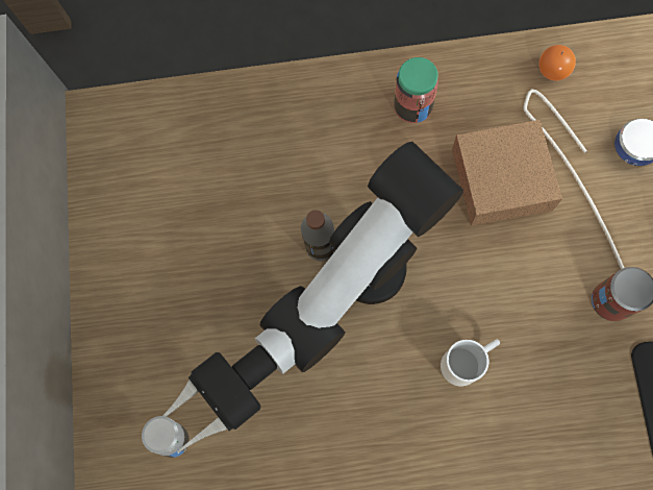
For the log: distance between the bottle at x=318, y=235 and the jar at x=416, y=90? Tell me briefly.
Around 0.32 m.

For the log: distance between the surface at x=342, y=98 and the surface at x=234, y=390? Tell me briefly.
Around 0.62 m.

For the log: distance between the can at x=165, y=437 and the surface at x=551, y=335? Tell me briefly.
Around 0.68 m.

For the log: distance between the surface at x=569, y=166 and the surface at x=153, y=15? Tell me briefly.
Around 1.57 m.

For the log: distance between the surface at x=593, y=353 and the surface at x=524, y=94? Tell me briefly.
Around 0.51 m.

Distance of the jar at x=416, y=90 from the lens? Tell me briefly.
The jar at x=416, y=90 sits about 1.27 m away.

What's the camera depth reading for the bottle at x=318, y=235? Tell me briefly.
Depth: 1.19 m.

How much extra depth does the surface at x=524, y=94 have over the can at x=165, y=437? Tell me briefly.
My estimate is 0.35 m.

